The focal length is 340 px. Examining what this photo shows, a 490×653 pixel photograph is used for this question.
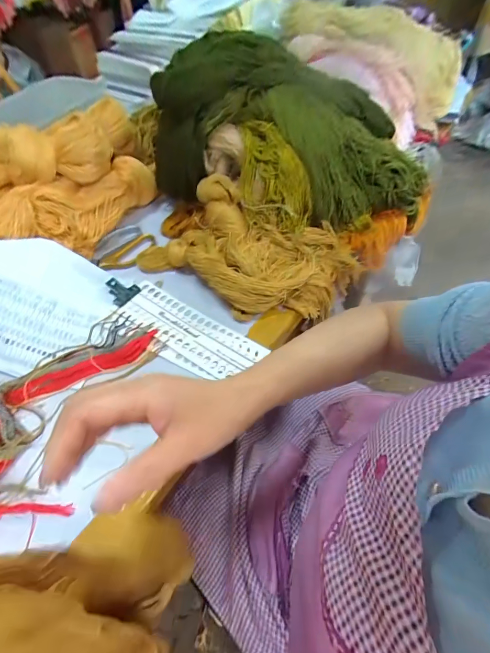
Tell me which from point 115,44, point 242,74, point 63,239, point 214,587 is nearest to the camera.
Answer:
point 214,587

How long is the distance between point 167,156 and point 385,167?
36.1 cm

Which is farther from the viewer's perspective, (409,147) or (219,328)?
(409,147)

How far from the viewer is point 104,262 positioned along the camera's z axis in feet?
1.981

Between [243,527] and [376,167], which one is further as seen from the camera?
[376,167]

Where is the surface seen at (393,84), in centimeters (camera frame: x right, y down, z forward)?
(34.1, -55.7, 78.6)

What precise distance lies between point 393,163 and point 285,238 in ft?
0.682

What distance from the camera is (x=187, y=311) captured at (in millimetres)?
532

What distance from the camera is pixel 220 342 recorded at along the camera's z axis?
49.2 centimetres

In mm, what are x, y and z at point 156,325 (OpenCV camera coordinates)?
(-134, -2, 516)

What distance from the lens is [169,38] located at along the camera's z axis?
0.916 metres

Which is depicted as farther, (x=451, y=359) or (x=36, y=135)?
(x=36, y=135)

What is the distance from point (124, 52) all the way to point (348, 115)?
725 mm

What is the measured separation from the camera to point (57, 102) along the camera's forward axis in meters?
0.953

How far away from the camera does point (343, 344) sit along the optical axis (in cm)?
33.8

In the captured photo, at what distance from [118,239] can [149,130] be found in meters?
0.271

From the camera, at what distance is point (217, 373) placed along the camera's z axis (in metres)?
0.460

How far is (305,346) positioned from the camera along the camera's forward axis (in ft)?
1.092

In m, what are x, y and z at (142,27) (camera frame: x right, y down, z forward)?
(-0.283, -0.823, 0.940)

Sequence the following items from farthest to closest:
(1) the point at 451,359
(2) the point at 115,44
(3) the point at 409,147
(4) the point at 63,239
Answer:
1. (2) the point at 115,44
2. (3) the point at 409,147
3. (4) the point at 63,239
4. (1) the point at 451,359

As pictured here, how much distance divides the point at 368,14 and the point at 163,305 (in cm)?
88.3

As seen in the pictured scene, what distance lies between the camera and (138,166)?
25.65 inches

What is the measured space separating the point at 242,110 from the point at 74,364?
1.514ft
